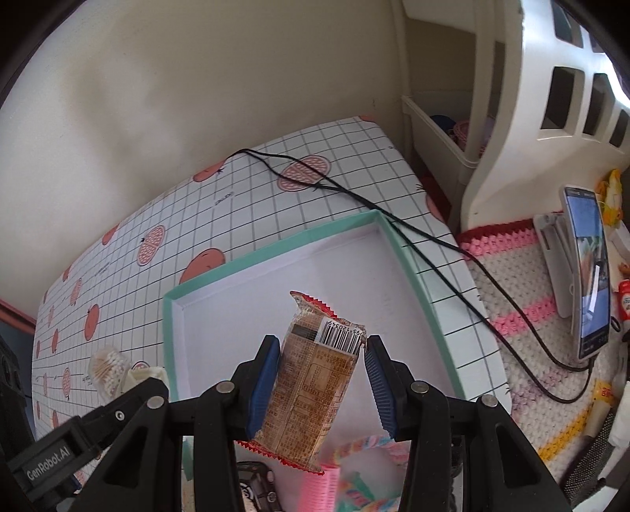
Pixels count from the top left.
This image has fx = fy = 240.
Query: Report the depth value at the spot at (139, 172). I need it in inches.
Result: Approx. 14.8in.
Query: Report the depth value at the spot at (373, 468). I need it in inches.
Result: Approx. 5.4in.
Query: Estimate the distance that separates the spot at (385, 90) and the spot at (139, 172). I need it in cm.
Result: Approx. 51.0cm.
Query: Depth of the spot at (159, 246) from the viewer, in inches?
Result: Approx. 11.7in.
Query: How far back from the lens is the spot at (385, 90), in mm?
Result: Approx. 320mm.
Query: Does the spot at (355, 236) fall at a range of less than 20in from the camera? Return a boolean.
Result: True
